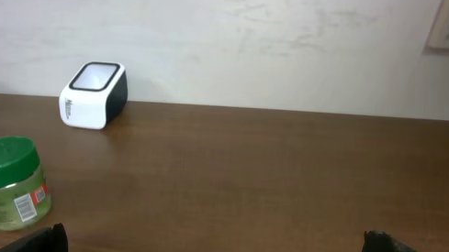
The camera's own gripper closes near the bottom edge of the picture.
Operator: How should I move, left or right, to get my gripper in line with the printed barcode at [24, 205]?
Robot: left
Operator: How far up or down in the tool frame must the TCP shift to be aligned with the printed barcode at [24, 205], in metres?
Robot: down by 0.124
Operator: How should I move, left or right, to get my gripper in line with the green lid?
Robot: left
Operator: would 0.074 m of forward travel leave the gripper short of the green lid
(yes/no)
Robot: Yes.
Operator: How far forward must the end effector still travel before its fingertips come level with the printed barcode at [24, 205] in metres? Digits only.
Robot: 0.180
